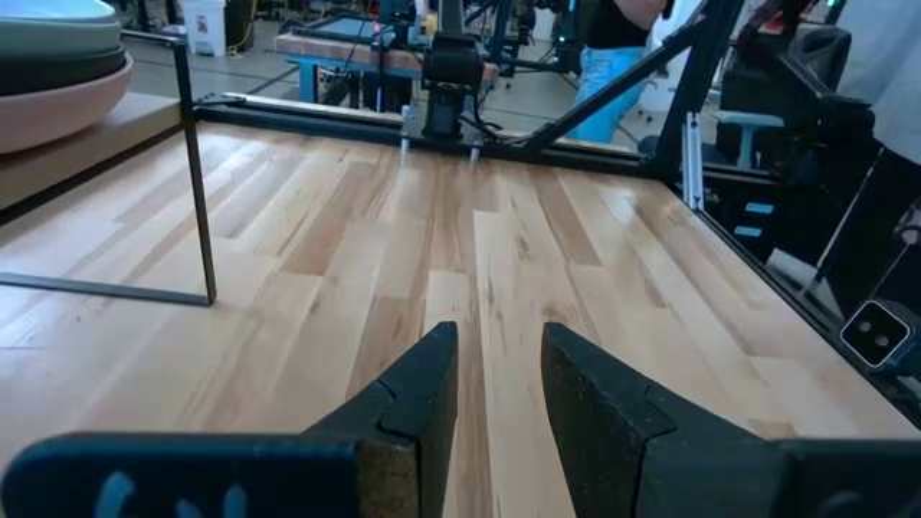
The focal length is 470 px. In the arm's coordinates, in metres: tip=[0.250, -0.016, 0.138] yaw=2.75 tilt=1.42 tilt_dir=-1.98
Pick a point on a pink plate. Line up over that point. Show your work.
Pink plate: at (81, 105)
Where the gripper would land: below the image
Offset right in the image: about -0.167 m
Offset up in the image: about 0.104 m
Image right, in the arm's axes = (cos(yaw), sin(yaw)) = (cos(2.75), sin(2.75)) = (-0.924, 0.382)
Image up, in the arm's axes = (-sin(yaw), cos(yaw)) = (-0.382, -0.924)
Move = offset right * image right + offset up * image up = -0.167 * (-0.924, 0.382) + 0.104 * (-0.382, -0.924) = (0.115, -0.160) m
Goal = tip + move = (0.250, -0.016) + (0.115, -0.160) = (0.365, -0.176) m
Distance to move = sqrt(0.115^2 + (-0.160)^2) = 0.197 m
Lined up to begin with (within 0.02 m)? 0.197 >= 0.02, so no
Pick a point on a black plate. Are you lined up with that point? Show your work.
Black plate: at (43, 76)
Where the gripper would land: below the image
Offset right in the image: about -0.167 m
Offset up in the image: about 0.090 m
Image right, in the arm's axes = (cos(yaw), sin(yaw)) = (cos(2.75), sin(2.75)) = (-0.924, 0.382)
Image up, in the arm's axes = (-sin(yaw), cos(yaw)) = (-0.382, -0.924)
Move = offset right * image right + offset up * image up = -0.167 * (-0.924, 0.382) + 0.090 * (-0.382, -0.924) = (0.120, -0.147) m
Goal = tip + move = (0.250, -0.016) + (0.120, -0.147) = (0.370, -0.163) m
Distance to move = sqrt(0.120^2 + (-0.147)^2) = 0.190 m
Lined up (within 0.02 m)? 0.190 >= 0.02, so no
